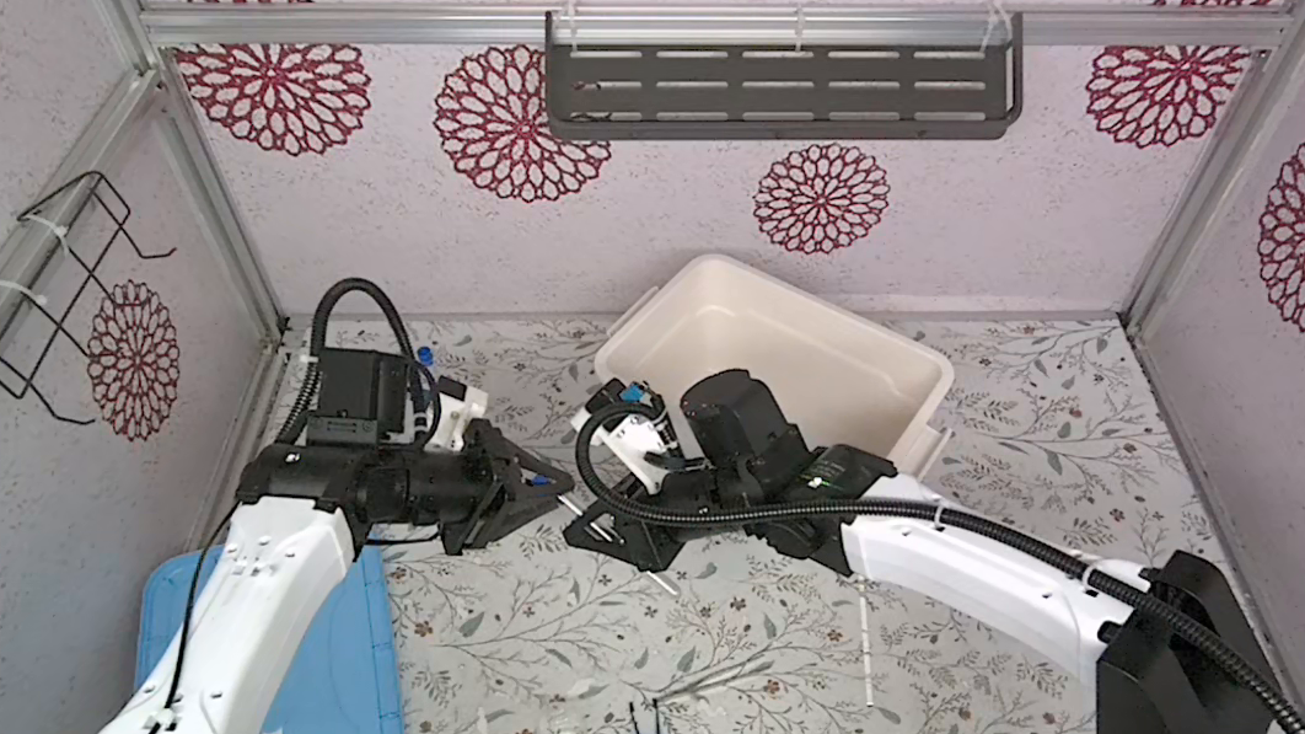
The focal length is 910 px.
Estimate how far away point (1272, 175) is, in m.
1.02
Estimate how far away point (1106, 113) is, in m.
1.06
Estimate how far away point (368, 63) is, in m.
1.00
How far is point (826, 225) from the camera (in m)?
1.18
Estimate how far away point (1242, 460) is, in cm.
110.5
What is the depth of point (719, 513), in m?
0.70
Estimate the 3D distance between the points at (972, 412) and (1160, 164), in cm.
37.2
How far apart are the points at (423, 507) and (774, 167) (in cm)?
64.8
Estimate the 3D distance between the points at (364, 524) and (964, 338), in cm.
88.6
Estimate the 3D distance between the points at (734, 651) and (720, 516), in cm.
28.8
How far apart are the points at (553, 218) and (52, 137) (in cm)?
53.0
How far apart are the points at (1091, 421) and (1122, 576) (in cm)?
69.0
